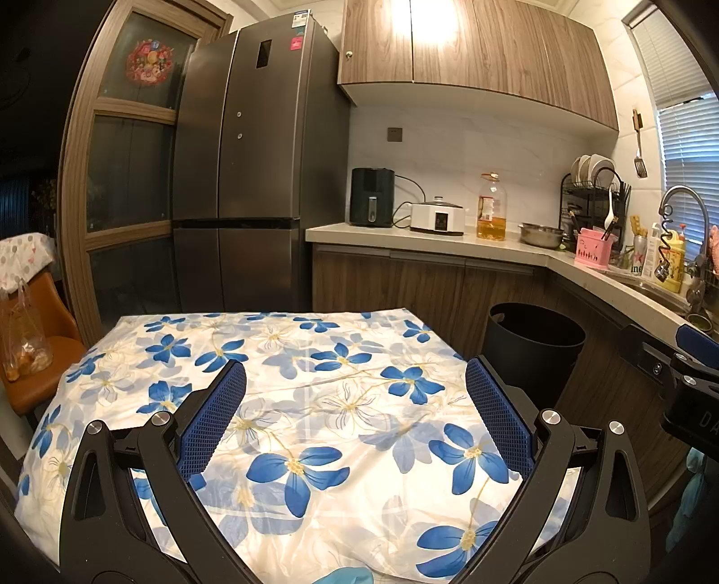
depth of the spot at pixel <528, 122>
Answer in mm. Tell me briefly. Estimated at 1159 millimetres.
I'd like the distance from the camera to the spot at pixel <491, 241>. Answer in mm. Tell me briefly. Roughly 1124 millimetres from the viewpoint.
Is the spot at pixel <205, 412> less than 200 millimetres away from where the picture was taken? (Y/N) Y
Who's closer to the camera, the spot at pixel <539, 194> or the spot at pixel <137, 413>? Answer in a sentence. That's the spot at pixel <137, 413>.
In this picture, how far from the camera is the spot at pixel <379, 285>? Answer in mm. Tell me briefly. Somewhere near 1074 millimetres.
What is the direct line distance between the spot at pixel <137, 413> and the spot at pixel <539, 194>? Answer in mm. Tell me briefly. Somewhere around 1837 millimetres.
